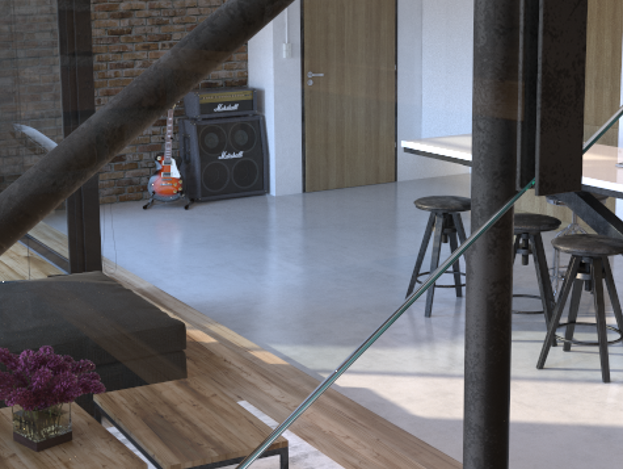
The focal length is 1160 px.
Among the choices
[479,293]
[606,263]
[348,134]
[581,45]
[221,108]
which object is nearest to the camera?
[221,108]

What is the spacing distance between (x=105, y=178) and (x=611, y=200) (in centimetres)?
803

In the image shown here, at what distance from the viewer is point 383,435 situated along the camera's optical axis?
15.6 feet

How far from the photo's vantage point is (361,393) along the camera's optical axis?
5.51m

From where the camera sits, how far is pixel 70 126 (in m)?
0.46

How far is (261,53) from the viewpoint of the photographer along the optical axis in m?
0.50

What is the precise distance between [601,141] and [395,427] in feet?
13.2

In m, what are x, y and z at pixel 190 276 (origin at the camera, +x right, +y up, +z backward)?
(-0.05, -0.02, -0.50)

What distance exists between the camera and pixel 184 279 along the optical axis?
1.64ft

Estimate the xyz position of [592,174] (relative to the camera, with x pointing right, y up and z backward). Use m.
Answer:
(1.38, 0.30, -5.96)

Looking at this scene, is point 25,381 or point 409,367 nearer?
point 25,381

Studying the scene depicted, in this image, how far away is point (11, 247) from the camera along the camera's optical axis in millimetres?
456

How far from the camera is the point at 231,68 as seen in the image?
49cm

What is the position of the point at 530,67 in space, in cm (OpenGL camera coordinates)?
(11, 8, -57)

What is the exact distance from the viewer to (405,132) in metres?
0.54

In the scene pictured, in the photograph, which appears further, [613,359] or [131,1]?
[613,359]

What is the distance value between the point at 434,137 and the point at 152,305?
0.52 feet

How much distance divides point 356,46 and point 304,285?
0.36ft

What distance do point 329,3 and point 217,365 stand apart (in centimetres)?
17

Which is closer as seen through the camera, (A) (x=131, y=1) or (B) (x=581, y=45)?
(A) (x=131, y=1)

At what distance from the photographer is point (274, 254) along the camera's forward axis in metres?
0.52

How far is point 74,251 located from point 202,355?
0.08m

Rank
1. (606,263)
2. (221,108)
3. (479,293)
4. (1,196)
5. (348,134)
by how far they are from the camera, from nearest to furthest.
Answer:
(1,196)
(221,108)
(348,134)
(479,293)
(606,263)
